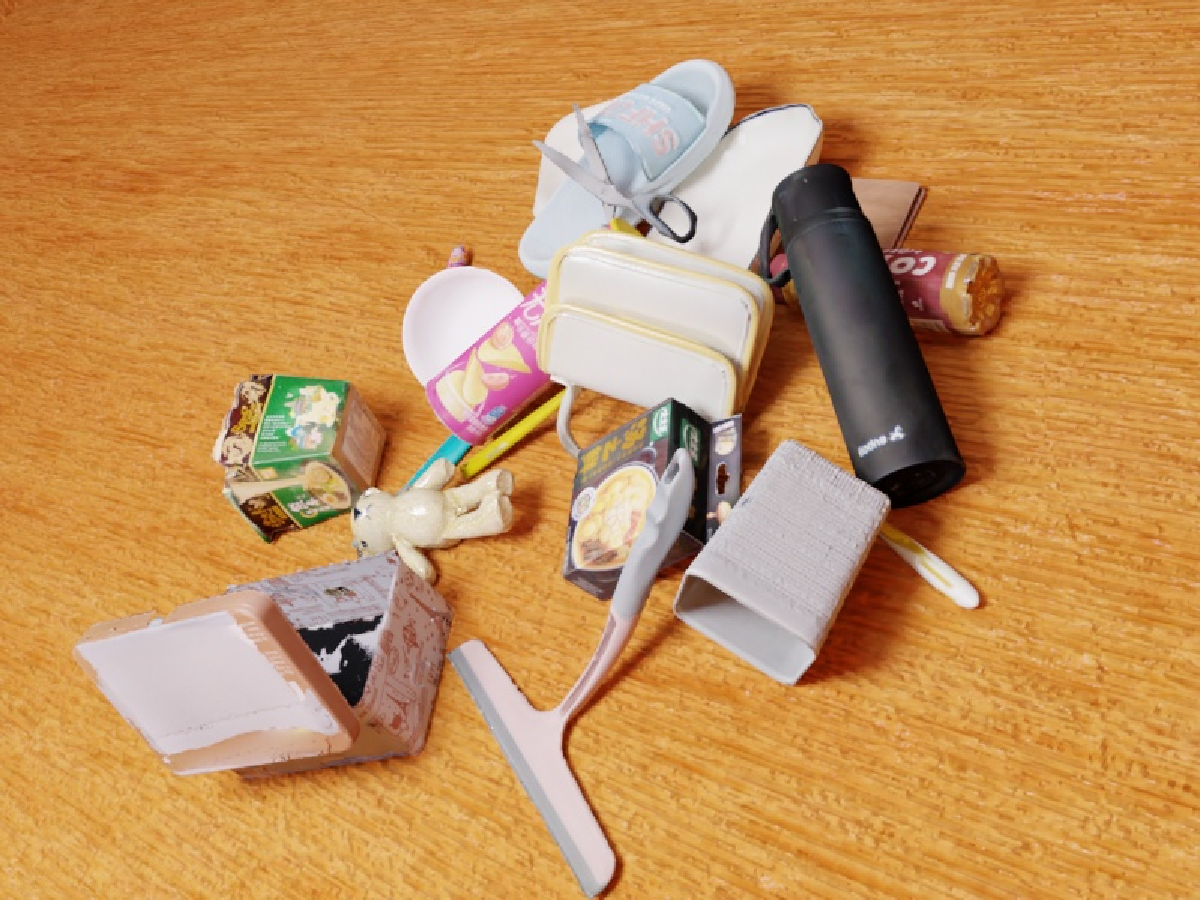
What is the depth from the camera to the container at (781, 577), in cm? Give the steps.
Edges: (840, 467), (729, 650)
Real size across the line of sight: about 13.2 cm
Apparent size = sqrt((840 - 729)^2 + (650 - 467)^2) = 214 px
Focal length: about 1380 px
Distance from the camera = focal length * real size / apparent size = 1380 * 13.2 / 214 = 85.1 cm
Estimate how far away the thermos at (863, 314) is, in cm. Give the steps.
Edges: (784, 179), (930, 500)
Real size across the line of sight: about 24.0 cm
Apparent size = sqrt((930 - 784)^2 + (500 - 179)^2) = 353 px
Distance from the camera = focal length * real size / apparent size = 1380 * 24.0 / 353 = 93.8 cm
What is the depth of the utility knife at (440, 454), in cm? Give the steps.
Edges: (353, 542), (460, 437)
Real size across the line of sight: about 12.4 cm
Apparent size = sqrt((460 - 353)^2 + (542 - 437)^2) = 150 px
Distance from the camera = focal length * real size / apparent size = 1380 * 12.4 / 150 = 114.1 cm
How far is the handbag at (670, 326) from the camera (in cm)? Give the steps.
Edges: (537, 341), (767, 340)
Real size across the line of sight: about 17.0 cm
Apparent size = sqrt((767 - 537)^2 + (341 - 340)^2) = 230 px
Distance from the camera = focal length * real size / apparent size = 1380 * 17.0 / 230 = 102.0 cm
